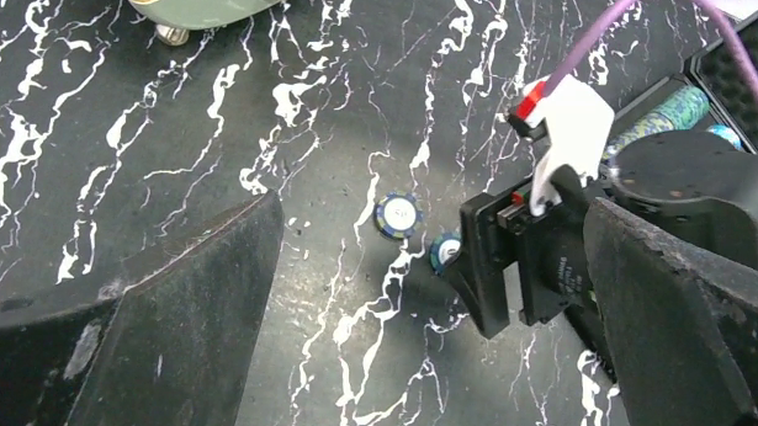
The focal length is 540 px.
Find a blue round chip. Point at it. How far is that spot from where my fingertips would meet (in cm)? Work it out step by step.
Where the fingertips would meet: pixel (429, 209), depth ≈ 14.9 cm
Blue round chip: pixel (398, 214), depth ≈ 44.5 cm
Forward = object depth - fingertip depth = 44.5 - 14.9 = 29.6 cm
Right of the fingertips ≈ -3.0 cm
Down from the fingertips ≈ 4.0 cm
Distance = √(forward² + right² + down²) = √(29.6² + (-3.0)² + 4.0²) = 30.0 cm
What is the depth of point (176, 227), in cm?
38.6
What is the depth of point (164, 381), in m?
0.09
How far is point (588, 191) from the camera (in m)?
0.30
